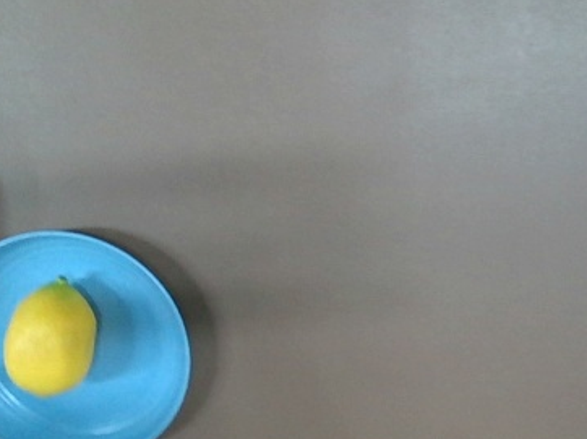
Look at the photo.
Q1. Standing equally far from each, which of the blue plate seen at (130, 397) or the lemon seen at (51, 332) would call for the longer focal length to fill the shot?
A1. the lemon

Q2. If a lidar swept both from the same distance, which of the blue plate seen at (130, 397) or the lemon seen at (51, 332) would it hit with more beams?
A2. the blue plate

